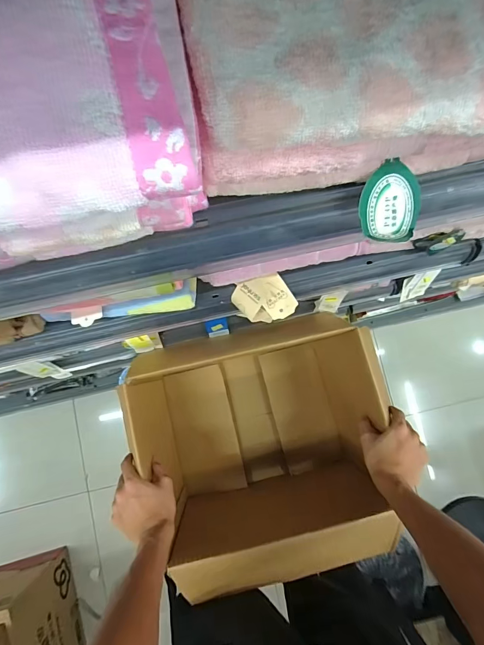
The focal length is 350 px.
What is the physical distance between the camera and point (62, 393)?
1200 millimetres

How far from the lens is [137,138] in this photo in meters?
0.129

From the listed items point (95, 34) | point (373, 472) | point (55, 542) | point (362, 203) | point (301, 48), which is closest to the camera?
point (95, 34)

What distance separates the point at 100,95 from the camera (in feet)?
0.417

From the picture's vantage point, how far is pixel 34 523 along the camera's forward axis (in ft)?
4.198

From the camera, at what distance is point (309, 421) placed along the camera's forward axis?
88.3 centimetres

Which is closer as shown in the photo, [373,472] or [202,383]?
[373,472]

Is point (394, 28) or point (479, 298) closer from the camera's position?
point (394, 28)

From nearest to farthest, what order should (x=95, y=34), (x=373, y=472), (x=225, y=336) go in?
(x=95, y=34) → (x=373, y=472) → (x=225, y=336)

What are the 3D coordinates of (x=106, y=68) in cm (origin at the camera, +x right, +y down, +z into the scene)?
(-4.9, -9.1, 12.7)

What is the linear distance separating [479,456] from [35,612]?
1.582 metres

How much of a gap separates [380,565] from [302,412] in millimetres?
791

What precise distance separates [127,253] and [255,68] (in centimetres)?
12.7

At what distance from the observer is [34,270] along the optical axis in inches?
8.62

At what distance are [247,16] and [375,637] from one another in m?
0.737

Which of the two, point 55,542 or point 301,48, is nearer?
point 301,48

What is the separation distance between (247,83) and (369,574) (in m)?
1.545

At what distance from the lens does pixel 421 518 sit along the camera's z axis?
1.408 ft

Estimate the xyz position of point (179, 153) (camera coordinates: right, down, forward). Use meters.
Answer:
(-0.023, -0.062, 0.131)

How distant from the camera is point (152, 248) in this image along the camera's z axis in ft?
0.756

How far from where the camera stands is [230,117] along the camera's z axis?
0.507 ft

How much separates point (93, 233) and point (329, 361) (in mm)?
753

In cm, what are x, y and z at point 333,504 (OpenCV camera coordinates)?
(23.2, 46.4, 90.0)
